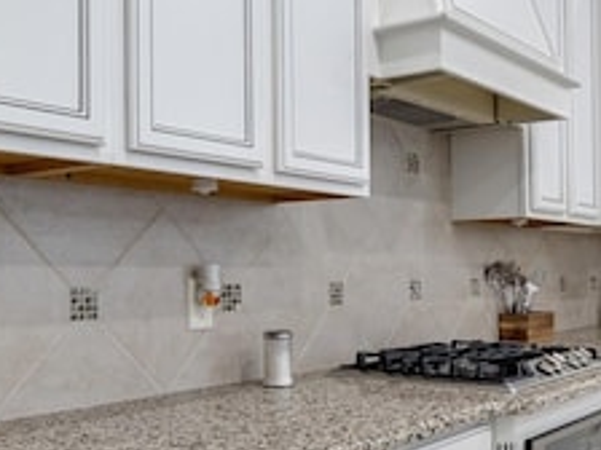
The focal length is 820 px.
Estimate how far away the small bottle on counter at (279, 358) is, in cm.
195.1
